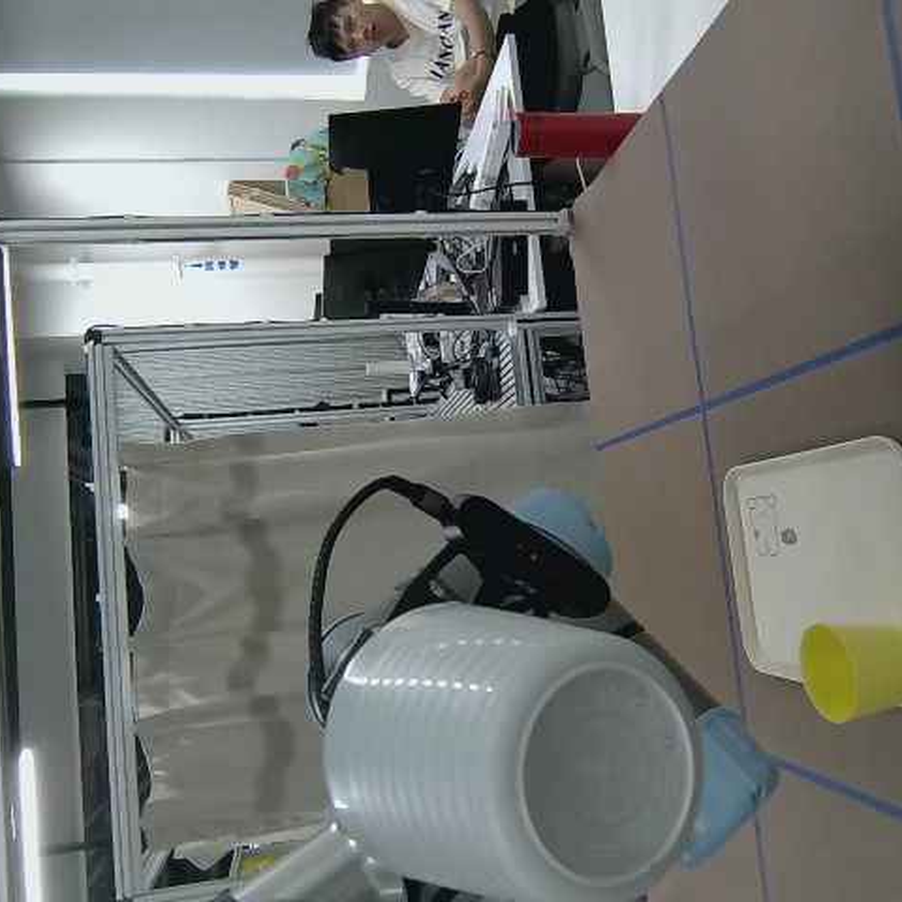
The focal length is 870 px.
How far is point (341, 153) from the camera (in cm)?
211.6
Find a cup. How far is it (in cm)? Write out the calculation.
Pixel: (863, 668)
Opposite edges: (868, 624), (868, 715)
Apparent size = 715 − 624 = 91 px
True size ≈ 6.7 cm
Depth = focal length × true size / apparent size = 870 × 6.7 / 91 = 64.1 cm
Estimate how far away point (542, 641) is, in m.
0.26
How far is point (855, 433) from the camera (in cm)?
76.0
